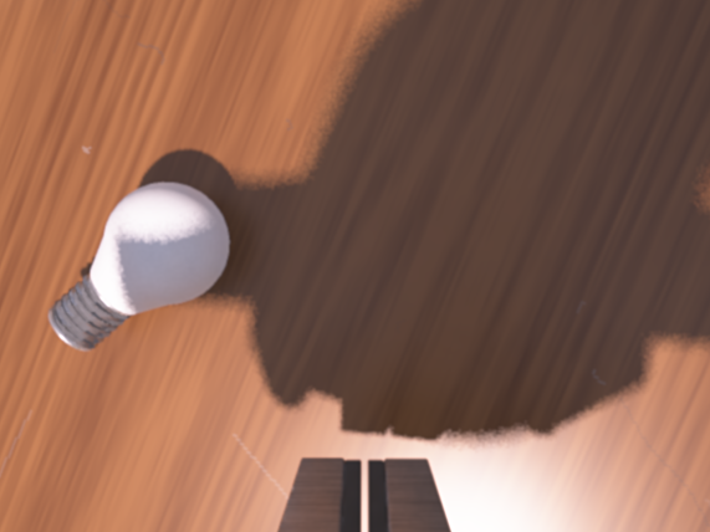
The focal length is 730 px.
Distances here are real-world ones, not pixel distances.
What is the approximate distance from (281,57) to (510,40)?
1.77 inches

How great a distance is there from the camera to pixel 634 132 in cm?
13.6

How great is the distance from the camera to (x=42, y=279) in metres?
0.15

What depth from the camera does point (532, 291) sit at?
0.456 ft

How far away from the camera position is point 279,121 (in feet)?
0.48

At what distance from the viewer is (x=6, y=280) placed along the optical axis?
0.513 ft

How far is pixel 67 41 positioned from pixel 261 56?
4.3 centimetres

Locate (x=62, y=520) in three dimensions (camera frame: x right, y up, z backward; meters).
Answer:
(-0.063, -0.055, -0.155)

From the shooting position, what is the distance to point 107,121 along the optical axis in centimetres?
15.2

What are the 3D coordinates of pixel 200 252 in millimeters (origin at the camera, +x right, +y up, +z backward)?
(-28, 2, -130)

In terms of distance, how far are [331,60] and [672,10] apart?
6.4cm

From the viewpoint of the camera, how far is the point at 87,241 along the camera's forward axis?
6.04 inches

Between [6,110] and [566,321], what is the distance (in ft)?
0.41

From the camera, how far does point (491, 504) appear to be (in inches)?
5.55
